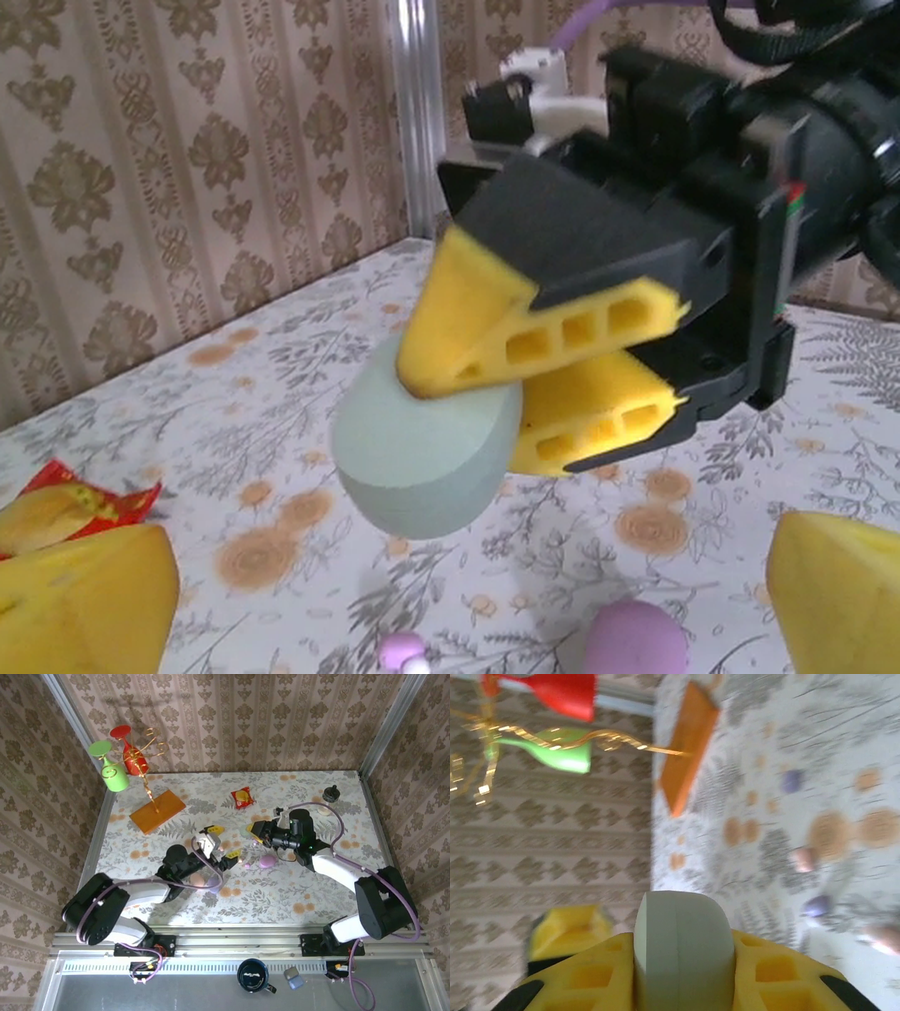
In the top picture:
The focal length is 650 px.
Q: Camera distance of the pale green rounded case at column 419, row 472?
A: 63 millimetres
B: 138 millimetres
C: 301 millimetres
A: B
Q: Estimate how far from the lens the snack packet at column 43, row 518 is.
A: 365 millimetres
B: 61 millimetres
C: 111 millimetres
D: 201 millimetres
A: A
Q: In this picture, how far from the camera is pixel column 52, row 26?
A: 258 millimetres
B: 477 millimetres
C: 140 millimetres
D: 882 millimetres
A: B
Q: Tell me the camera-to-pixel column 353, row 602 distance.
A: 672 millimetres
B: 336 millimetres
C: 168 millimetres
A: B
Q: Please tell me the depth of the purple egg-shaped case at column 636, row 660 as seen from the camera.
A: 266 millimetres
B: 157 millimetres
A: A
